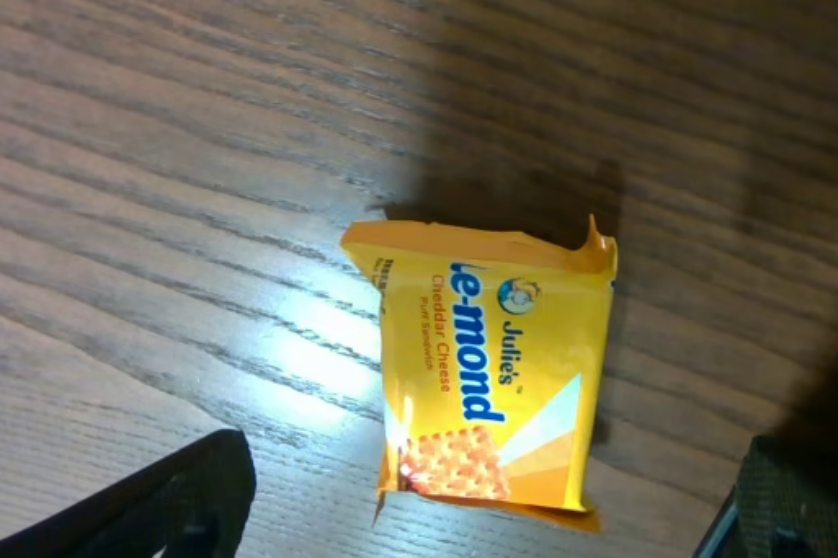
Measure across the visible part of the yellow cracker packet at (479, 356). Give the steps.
Actual size ≈ 6.5 cm
Endpoints: (479, 230), (479, 504)
Apparent size = 504 − 230 = 274 px
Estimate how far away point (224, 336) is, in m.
0.144
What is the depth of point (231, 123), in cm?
12.6
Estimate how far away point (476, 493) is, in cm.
12.5
